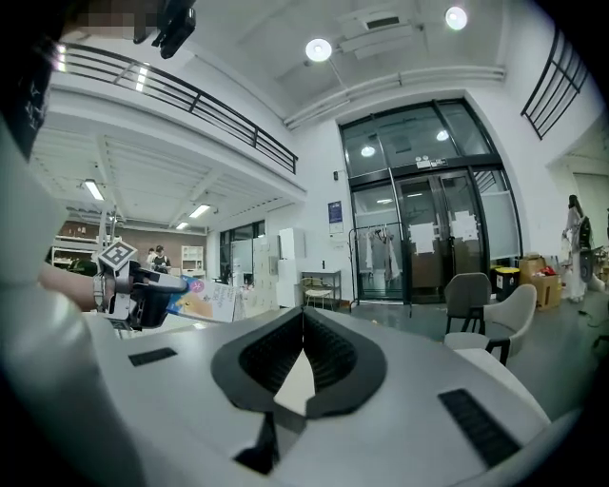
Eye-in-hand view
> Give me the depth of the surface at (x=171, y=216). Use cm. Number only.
371.2
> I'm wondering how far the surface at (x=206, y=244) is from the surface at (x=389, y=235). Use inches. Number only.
243.5
